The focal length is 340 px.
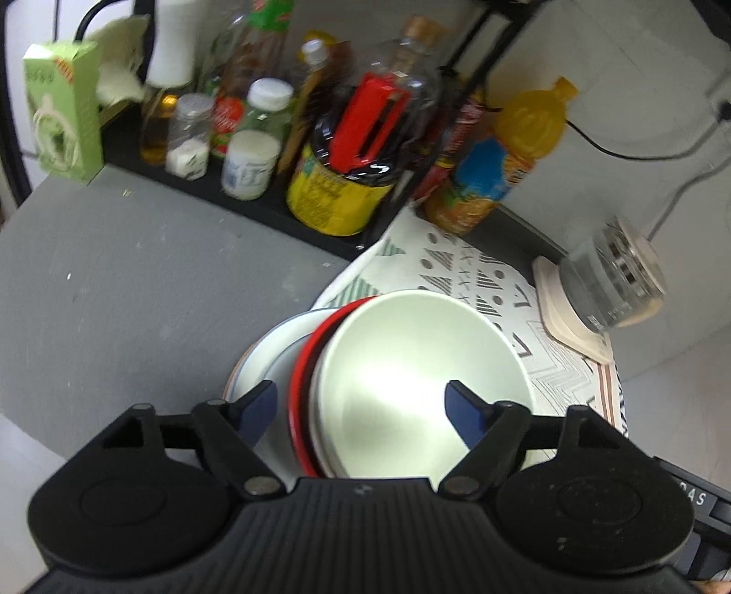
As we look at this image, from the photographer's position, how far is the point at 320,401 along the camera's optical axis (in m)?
0.16

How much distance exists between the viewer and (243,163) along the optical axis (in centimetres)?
30.6

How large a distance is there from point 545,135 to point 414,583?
432 mm

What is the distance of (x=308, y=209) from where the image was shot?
1.089 ft

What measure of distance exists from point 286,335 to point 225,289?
0.09 m

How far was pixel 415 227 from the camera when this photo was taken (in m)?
0.45

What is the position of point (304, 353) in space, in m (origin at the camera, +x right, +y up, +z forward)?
(-0.033, -0.028, 0.191)

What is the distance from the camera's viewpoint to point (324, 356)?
0.17m

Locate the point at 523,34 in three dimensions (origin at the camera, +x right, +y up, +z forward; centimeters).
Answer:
(20.1, 33.6, 28.6)

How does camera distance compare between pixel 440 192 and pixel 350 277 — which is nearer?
pixel 350 277

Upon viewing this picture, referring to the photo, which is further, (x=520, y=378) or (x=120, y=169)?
(x=120, y=169)

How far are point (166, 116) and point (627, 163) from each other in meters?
0.64

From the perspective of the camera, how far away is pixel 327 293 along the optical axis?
321mm

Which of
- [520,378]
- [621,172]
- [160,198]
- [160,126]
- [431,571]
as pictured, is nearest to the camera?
[431,571]

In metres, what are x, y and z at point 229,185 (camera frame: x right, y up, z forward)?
(-0.143, 0.128, 0.330)

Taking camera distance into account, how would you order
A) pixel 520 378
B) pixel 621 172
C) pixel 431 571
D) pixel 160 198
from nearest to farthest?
1. pixel 431 571
2. pixel 520 378
3. pixel 160 198
4. pixel 621 172

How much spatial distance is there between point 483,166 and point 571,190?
207 millimetres

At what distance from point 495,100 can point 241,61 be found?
320 mm

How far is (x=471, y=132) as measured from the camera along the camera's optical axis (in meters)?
0.40

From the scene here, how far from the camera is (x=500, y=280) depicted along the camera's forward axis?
0.48m

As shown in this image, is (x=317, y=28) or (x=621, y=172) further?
(x=621, y=172)

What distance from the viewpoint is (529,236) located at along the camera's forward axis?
537 mm

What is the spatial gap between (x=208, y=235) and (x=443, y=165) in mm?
298
